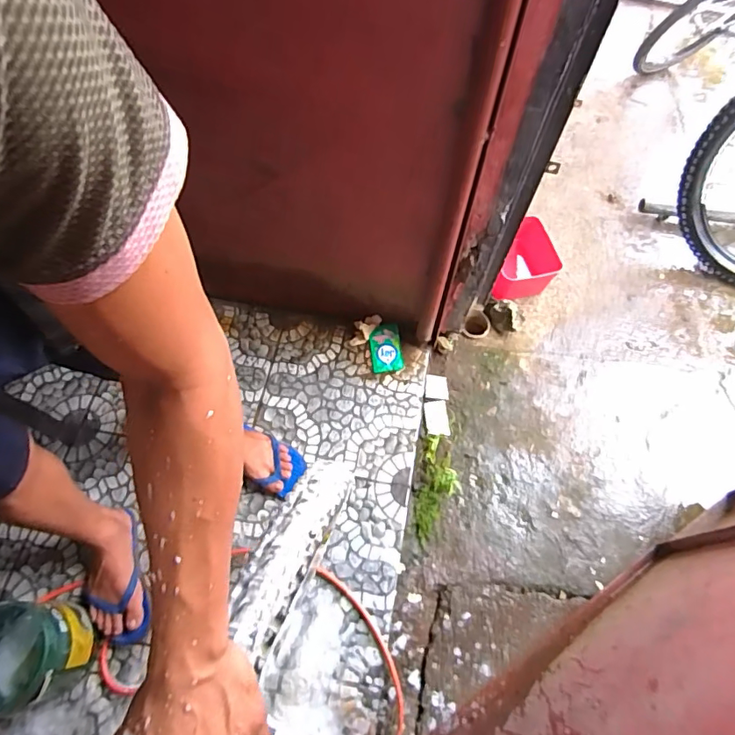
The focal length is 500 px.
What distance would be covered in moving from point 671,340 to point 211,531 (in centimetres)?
142.6

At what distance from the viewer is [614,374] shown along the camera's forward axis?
1.35m

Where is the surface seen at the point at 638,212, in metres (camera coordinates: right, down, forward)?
(0.902, -0.515, 1.598)

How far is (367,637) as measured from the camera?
1.04 metres

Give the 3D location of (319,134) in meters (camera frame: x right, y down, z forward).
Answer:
(-0.077, -0.391, 0.823)

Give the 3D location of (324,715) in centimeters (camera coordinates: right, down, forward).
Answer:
(-7.8, 66.7, 99.3)

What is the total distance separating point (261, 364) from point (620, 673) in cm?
96.3

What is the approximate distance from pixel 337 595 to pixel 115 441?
0.62m

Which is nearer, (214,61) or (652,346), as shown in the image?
(214,61)

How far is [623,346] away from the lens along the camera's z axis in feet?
4.56

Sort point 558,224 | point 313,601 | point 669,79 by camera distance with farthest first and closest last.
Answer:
point 669,79, point 558,224, point 313,601

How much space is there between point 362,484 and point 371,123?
76.7cm

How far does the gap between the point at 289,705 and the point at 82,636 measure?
1.355 feet

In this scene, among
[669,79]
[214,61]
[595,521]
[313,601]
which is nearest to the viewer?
[214,61]

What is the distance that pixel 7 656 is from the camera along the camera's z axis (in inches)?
38.42

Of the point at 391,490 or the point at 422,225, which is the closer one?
the point at 422,225

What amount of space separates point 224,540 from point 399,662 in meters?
0.82

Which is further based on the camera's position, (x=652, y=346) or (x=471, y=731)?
(x=652, y=346)

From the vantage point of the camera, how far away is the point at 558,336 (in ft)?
4.60

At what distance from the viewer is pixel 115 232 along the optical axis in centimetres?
23.1

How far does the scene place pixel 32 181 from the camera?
182mm

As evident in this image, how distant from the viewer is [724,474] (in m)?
1.28

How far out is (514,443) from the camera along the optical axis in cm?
126.8
